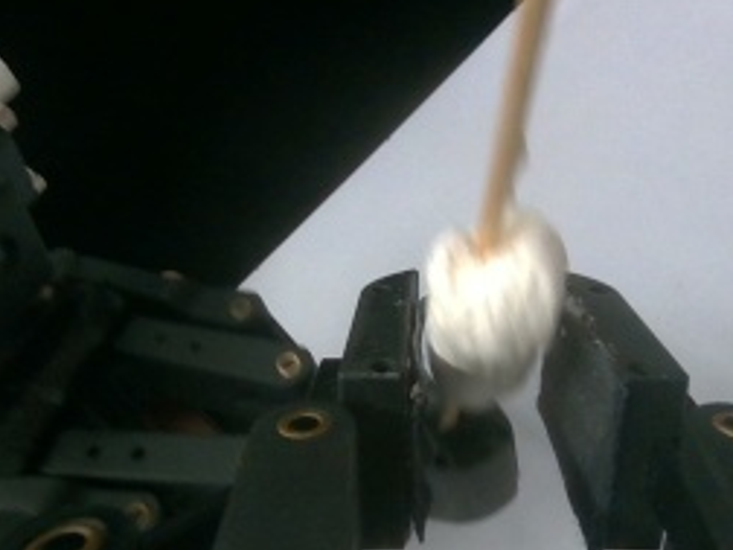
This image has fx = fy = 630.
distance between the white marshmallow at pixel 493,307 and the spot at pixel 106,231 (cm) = 105
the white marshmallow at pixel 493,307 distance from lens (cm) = 9
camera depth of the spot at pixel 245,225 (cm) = 109
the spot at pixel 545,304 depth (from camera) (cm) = 9
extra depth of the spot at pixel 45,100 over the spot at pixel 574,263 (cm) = 70
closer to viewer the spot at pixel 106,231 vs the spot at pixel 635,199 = spot at pixel 635,199
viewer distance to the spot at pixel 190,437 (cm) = 13
